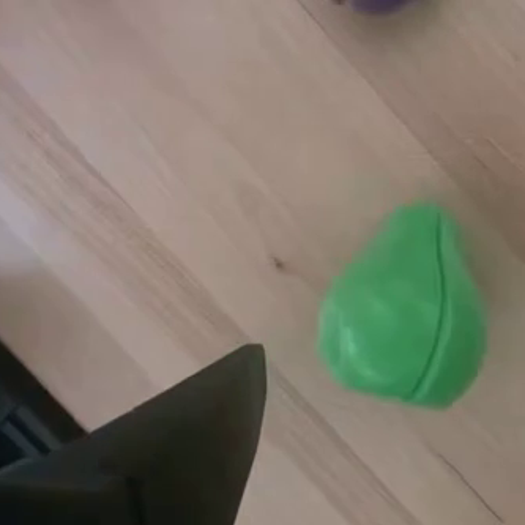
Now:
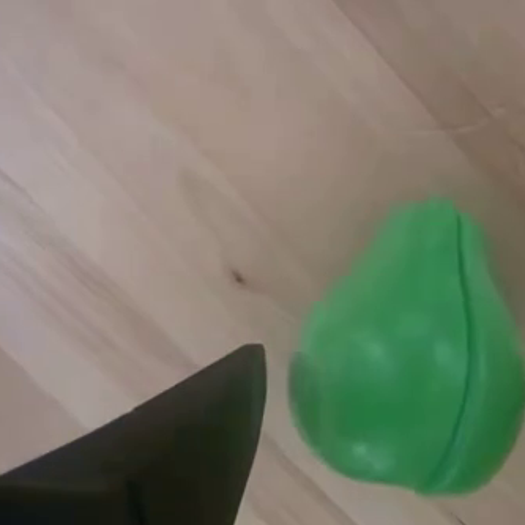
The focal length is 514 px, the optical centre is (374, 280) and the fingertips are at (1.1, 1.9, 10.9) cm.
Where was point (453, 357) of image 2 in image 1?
[430, 311]
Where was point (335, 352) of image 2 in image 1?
[350, 310]
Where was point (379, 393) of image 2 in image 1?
[379, 336]
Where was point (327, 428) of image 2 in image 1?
[343, 356]
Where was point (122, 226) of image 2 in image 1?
[194, 224]
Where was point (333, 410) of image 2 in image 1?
[349, 345]
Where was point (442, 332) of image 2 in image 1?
[423, 295]
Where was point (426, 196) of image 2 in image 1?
[416, 202]
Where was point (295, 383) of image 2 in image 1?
[319, 326]
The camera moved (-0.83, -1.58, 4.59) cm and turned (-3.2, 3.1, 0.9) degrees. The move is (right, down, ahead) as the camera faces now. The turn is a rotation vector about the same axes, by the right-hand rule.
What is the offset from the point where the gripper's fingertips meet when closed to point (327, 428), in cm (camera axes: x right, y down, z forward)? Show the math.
Match in image 1: (343, 356)
Lens distortion: small
With the camera's turn undone = (343, 356) rotated by (3.2, -3.1, -0.9) degrees = (316, 328)
Parallax in y = 328 - 428 = -100 px
Pixels from centre = 328 - 280 = 48 px
Depth = (focal length × move down - pixels from centre × move ahead) / parallax = (514 × (-1.58) - 48 × 4.59) / (-100) = (-812.12 - 220.32) / (-100) = -1032.44 / (-100) = 10.3 cm
Right of the camera = (x - centre x) × depth / focal length = (327 - 374) × 10.3 / 514 = -0.9 cm
Down from the camera = (y - centre y) × depth / focal length = (428 - 280) × 10.3 / 514 = 3.0 cm
Offset = (right, down, depth) - fingertips = (-0.9, 3.0, 10.3) - (1.1, 1.9, 10.9) = (-2.0, 1.1, -0.6) cm
Is that point where the fingertips would close? maybe
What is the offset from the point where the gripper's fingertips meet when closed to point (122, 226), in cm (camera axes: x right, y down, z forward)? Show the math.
Match in image 1: (194, 224)
Lens distortion: small
With the camera's turn undone = (194, 224) rotated by (3.2, -3.1, -0.9) degrees = (159, 196)
Parallax in x = 159 - 122 = 37 px
Pixels from centre = 159 - 374 = -215 px
Depth = (focal length × move right - pixels from centre × move ahead) / parallax = (514 × (-0.83) - (-215) × 4.59) / 37 = (-426.62 - (-986.85)) / 37 = 560.23 / 37 = 15.1 cm
Right of the camera = (x - centre x) × depth / focal length = (122 - 374) × 15.1 / 514 = -7.4 cm
Down from the camera = (y - centre y) × depth / focal length = (226 - 280) × 15.1 / 514 = -1.6 cm
Offset = (right, down, depth) - fingertips = (-7.4, -1.6, 15.1) - (1.1, 1.9, 10.9) = (-8.5, -3.5, 4.2) cm
Is that point where the fingertips would close? no
